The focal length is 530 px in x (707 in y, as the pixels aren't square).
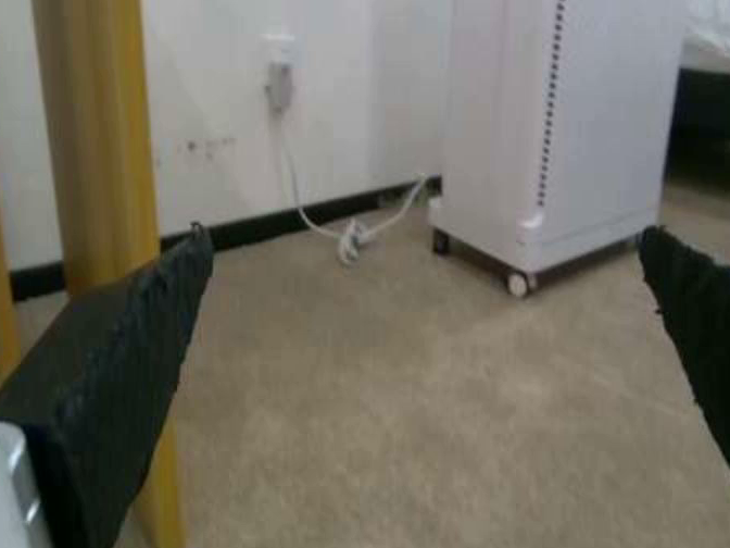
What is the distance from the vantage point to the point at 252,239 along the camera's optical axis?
1329mm

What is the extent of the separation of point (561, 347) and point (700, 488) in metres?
0.31

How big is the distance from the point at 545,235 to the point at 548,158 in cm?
12.6

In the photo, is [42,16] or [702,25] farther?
[702,25]

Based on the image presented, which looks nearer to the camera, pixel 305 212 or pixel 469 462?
pixel 469 462

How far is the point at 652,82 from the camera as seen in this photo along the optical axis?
3.811ft

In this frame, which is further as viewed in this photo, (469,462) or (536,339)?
(536,339)

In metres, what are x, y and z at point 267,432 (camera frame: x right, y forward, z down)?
(-0.134, 0.745, 0.164)

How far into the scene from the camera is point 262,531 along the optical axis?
60.5 centimetres

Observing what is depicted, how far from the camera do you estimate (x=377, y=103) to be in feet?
4.88

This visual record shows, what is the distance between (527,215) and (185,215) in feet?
2.50

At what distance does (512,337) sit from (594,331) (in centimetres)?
17.2

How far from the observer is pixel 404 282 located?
116.2cm

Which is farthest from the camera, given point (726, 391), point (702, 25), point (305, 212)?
point (702, 25)

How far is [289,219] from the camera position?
4.539 ft

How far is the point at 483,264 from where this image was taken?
1252mm

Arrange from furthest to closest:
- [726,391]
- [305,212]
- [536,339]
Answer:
[305,212] → [536,339] → [726,391]

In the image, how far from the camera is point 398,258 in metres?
1.28

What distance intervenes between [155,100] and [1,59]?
10.64 inches

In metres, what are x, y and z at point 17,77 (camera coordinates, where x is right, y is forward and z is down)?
(-0.644, 0.989, -0.274)

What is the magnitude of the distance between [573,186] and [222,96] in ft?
2.60

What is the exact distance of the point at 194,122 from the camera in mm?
1188

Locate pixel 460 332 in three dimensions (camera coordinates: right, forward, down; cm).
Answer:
(17.9, 98.4, 8.1)
